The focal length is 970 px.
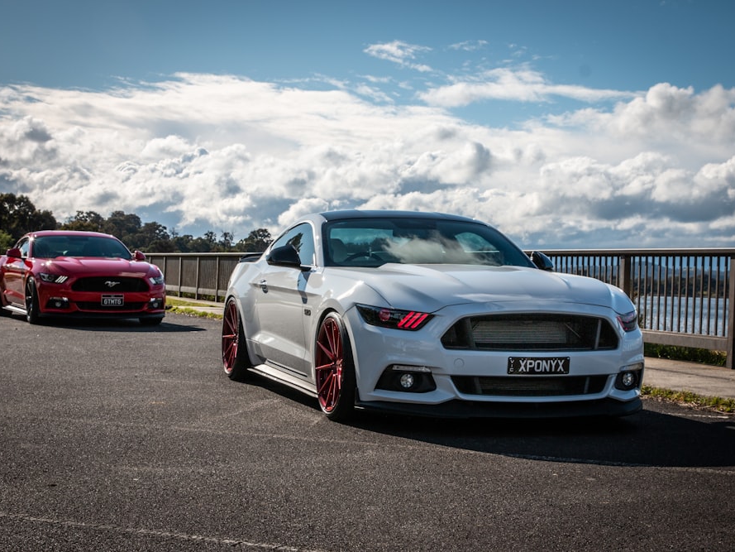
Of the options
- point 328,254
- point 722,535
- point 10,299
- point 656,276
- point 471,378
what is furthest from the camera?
point 10,299

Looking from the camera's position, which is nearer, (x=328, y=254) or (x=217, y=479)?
(x=217, y=479)

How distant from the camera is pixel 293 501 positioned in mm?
4539

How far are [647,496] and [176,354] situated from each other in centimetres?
743

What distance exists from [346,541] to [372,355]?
249 centimetres

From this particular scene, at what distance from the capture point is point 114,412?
277 inches

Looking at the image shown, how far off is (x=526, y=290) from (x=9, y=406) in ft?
12.6

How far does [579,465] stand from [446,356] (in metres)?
1.15

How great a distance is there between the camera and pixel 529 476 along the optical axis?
514cm

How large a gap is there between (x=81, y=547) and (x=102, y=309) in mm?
11969

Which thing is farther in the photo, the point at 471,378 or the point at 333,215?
the point at 333,215

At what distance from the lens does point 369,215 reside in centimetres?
813

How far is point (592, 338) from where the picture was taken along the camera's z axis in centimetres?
648

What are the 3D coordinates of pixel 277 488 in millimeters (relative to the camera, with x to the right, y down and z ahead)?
(-444, 1048, 4798)

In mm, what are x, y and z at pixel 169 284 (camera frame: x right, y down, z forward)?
(-5850, 245, 28840)

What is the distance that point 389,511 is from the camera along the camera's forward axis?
4.38 m

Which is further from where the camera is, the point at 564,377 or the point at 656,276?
the point at 656,276

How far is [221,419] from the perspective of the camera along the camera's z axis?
6.87 metres

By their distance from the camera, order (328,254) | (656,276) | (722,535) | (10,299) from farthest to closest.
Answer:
(10,299), (656,276), (328,254), (722,535)

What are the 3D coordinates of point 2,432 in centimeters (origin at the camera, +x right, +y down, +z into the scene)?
(-231, 99, 616)

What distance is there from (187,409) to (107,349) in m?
4.81

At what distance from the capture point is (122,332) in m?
14.5

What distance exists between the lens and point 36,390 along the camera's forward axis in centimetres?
808
